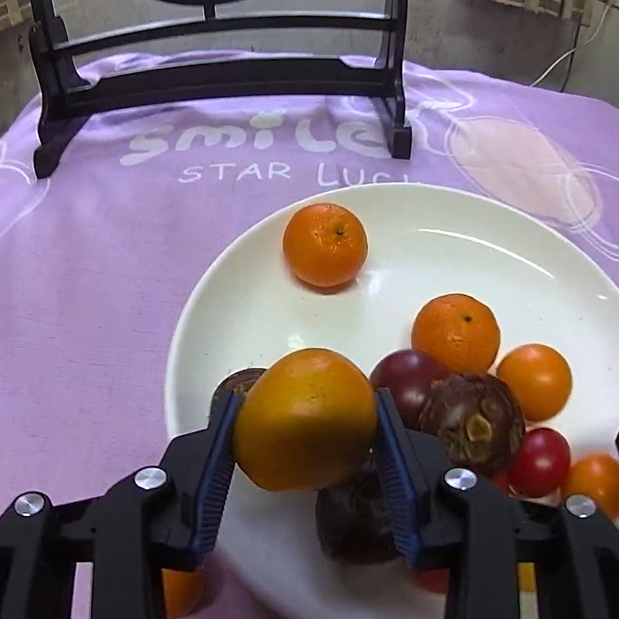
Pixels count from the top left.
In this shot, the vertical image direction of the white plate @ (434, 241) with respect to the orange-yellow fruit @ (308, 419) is up.
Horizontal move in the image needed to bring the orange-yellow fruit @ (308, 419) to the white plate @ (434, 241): right.
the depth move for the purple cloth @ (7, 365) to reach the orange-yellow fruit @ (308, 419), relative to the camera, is closer
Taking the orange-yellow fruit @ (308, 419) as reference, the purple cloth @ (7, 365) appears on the left side in the photo.
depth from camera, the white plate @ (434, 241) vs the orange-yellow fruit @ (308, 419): farther
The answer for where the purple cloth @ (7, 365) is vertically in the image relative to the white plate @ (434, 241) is down.
